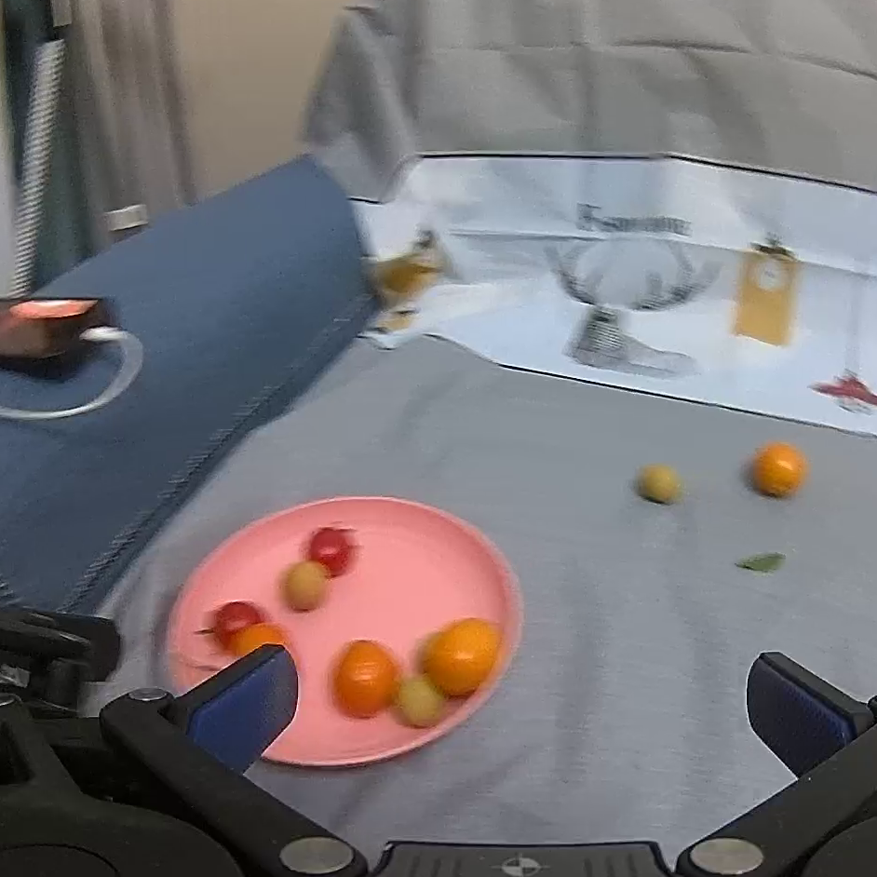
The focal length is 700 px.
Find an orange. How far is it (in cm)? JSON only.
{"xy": [460, 654], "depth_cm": 32.9}
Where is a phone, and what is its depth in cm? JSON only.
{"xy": [25, 335], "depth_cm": 34.9}
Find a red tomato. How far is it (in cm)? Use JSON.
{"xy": [330, 545], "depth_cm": 41.7}
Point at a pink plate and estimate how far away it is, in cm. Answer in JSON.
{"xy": [424, 571], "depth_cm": 42.6}
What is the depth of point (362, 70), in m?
0.66
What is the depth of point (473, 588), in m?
0.41
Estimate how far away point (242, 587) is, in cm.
40.3
